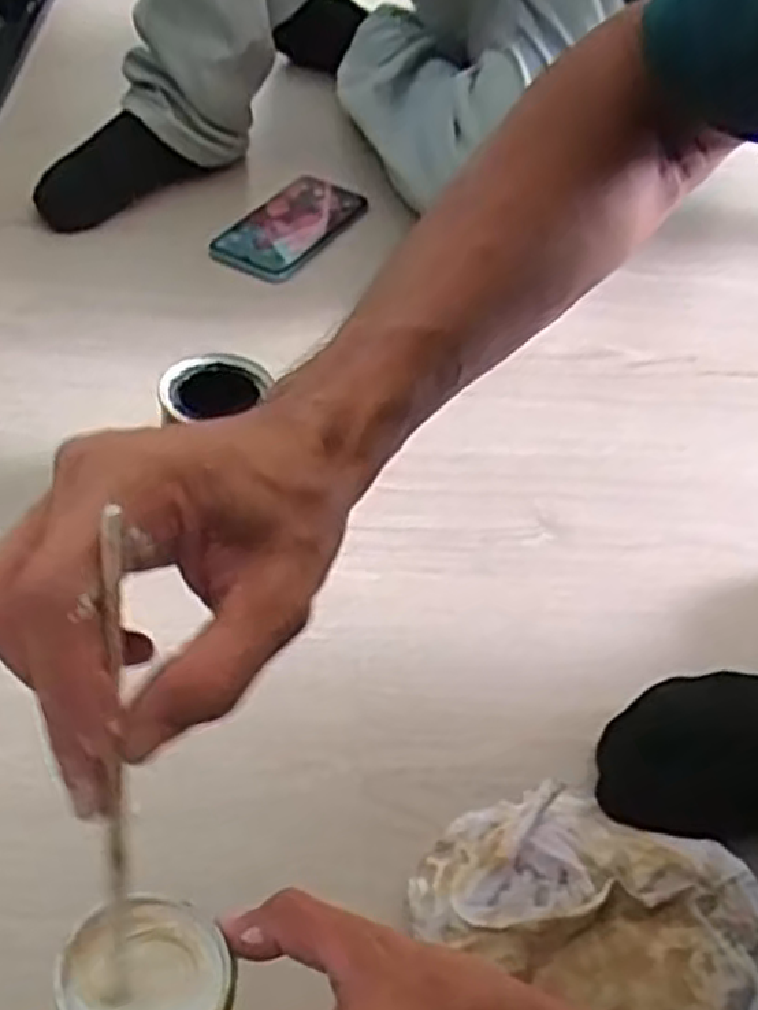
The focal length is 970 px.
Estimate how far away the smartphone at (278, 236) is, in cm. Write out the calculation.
Opposite edges: (235, 271), (346, 188)
Physical size across the line of sight ≈ 12.2 cm
Size in the image = sqrt((346 - 235)^2 + (271 - 188)^2) = 139 px
Depth = focal length * physical size / size in the image = 970 * 12.2 / 139 = 85.1 cm
